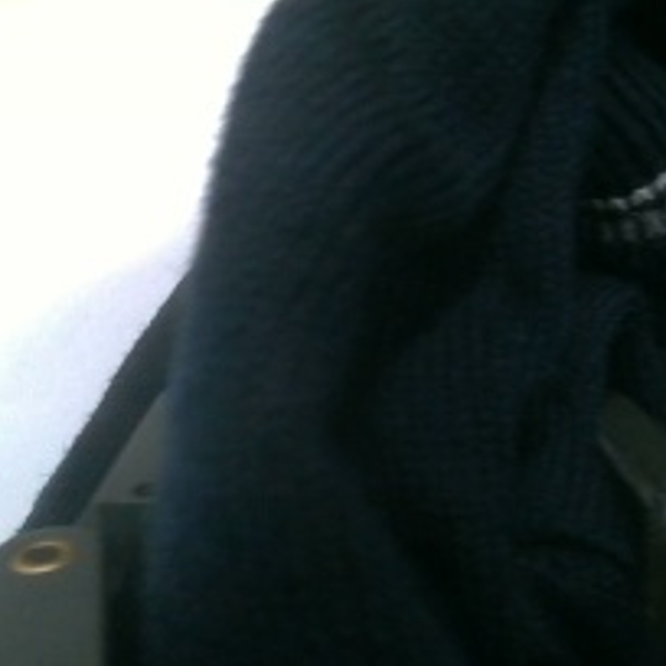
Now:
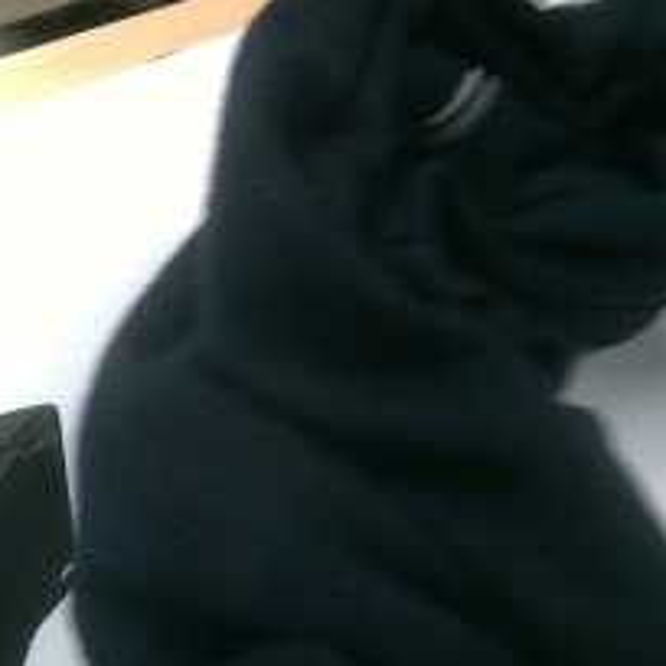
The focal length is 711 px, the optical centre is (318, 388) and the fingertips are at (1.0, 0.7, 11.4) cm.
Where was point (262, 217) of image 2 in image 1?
[292, 527]
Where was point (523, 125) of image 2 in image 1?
out of view
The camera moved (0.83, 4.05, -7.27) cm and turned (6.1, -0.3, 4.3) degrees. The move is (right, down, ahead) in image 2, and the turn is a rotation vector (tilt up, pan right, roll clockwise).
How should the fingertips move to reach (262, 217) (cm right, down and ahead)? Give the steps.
In image 1: (292, 527)
Lens distortion: small
With the camera's turn undone = (292, 527) rotated by (-6.1, 0.3, -4.3) degrees = (309, 609)
Disparity in y = 609 − 217 = 392 px
Pixels from centre = 609 − 388 = 221 px
Depth = (focal length × move down − pixels from centre × move ahead) / disparity = (711 × 4.05 − 221 × (-7.27)) / 392 = (2879.55 − (-1606.67)) / 392 = 4486.22 / 392 = 11.4 cm
Right of the camera = (x − centre x) × depth / focal length = (262 − 318) × 11.4 / 711 = -0.9 cm
Down from the camera = (y − centre y) × depth / focal length = (217 − 388) × 11.4 / 711 = -2.7 cm
From the fingertips = (right, down, depth) − fingertips = (-0.9, -2.7, 11.4) − (1.0, 0.7, 11.4) = (-1.9, -3.4, 0.0) cm
Would the fingertips close on that exact spot? no
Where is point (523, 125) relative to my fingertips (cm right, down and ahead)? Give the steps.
In image 1: out of view, so can't triangulate
Estimated depth ≈ 17.7 cm
Right of the camera = (x − centre x) × depth / focal length = (523 − 318) × 17.7 / 711 = 5.1 cm
Down from the camera = (y − centre y) × depth / focal length = (125 − 388) × 17.7 / 711 = -6.5 cm
From the fingertips = (right, down, depth) − fingertips = (5.1, -6.5, 17.7) − (1.0, 0.7, 11.4) = (4.1, -7.2, 6.3) cm
Would the fingertips close on that exact spot? no
